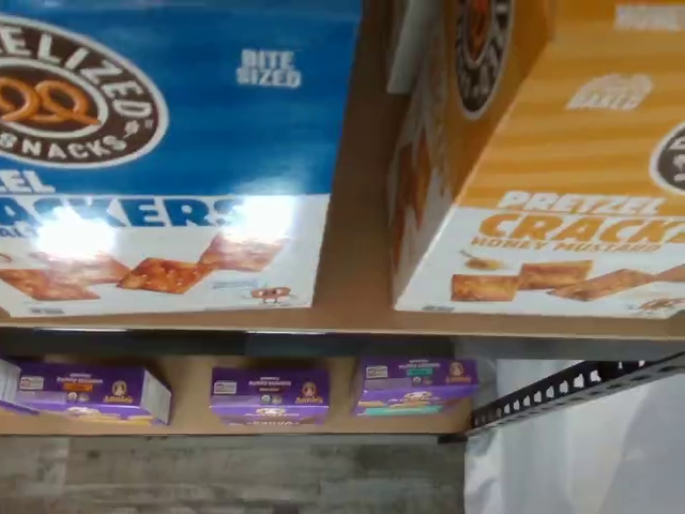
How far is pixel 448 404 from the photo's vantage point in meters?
0.882

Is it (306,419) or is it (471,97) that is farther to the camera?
(306,419)

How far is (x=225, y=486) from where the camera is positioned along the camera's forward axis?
975 mm

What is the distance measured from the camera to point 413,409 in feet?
2.981

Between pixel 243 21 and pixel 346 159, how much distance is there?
228 mm

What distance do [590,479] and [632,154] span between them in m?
0.844

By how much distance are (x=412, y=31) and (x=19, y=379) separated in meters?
0.635

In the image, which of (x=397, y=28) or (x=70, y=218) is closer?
(x=70, y=218)

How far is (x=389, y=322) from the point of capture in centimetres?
32.5

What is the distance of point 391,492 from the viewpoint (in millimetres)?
991

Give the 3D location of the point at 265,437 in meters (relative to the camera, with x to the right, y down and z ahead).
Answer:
(-0.133, 0.261, 1.001)

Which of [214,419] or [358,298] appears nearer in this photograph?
[358,298]

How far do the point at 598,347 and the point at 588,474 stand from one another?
2.058 feet

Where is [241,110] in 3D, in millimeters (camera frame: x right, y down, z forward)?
(-26, -38, 154)

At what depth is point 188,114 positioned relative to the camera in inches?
6.11

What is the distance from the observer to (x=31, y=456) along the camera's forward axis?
966 millimetres

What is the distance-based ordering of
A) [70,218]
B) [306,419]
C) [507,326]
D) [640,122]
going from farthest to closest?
1. [306,419]
2. [507,326]
3. [70,218]
4. [640,122]

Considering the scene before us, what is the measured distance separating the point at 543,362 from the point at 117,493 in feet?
2.194

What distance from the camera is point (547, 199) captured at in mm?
194

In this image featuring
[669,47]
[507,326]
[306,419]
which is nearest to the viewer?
[669,47]

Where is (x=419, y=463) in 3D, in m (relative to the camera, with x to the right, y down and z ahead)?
(0.105, 0.302, 1.008)

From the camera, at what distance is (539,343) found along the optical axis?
1.167ft

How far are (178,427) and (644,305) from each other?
0.763 meters
